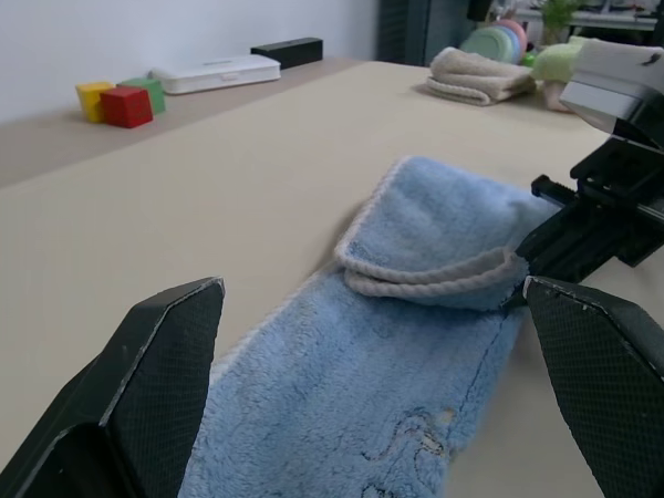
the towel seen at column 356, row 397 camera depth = 183 mm
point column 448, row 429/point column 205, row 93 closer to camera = point column 448, row 429
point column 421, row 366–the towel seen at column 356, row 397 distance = 35 mm
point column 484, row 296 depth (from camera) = 224 mm
